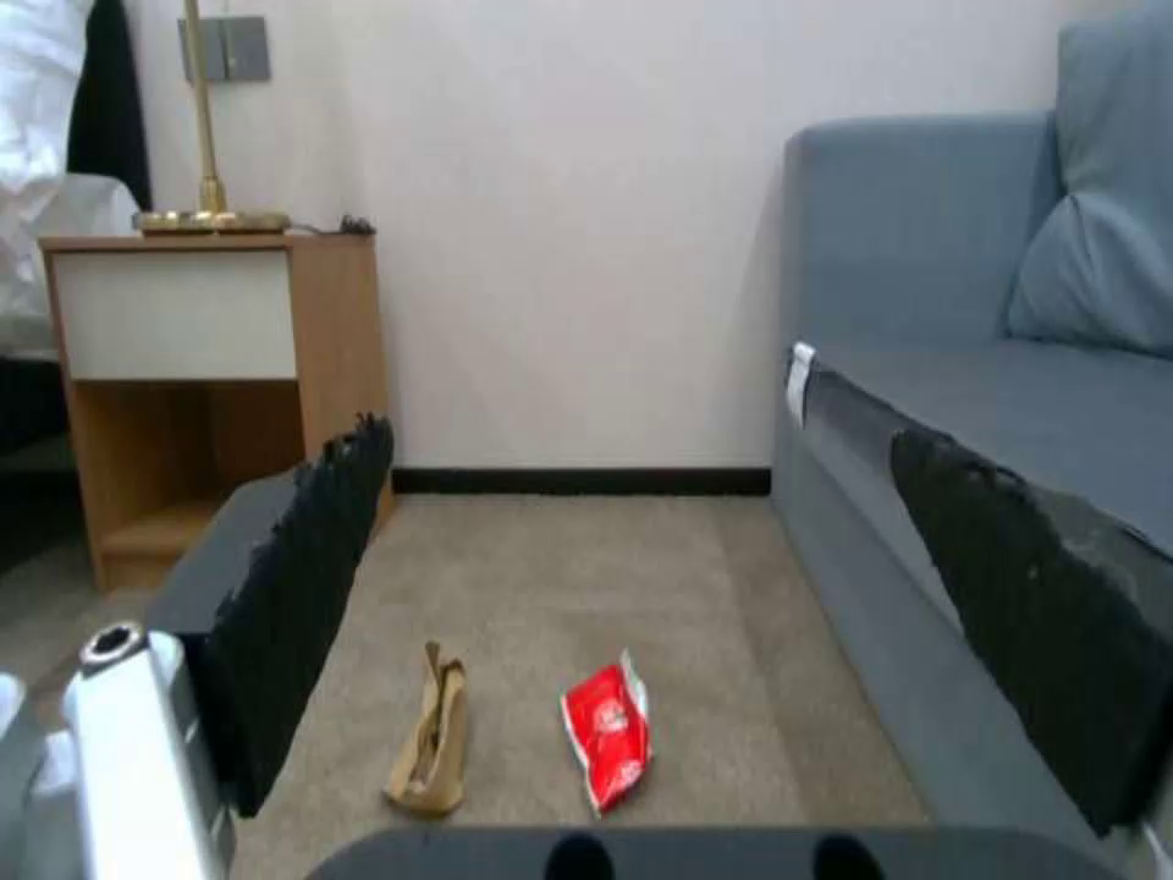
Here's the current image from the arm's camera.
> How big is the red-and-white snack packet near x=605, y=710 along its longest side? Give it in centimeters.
13
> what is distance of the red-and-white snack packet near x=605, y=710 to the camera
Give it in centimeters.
68
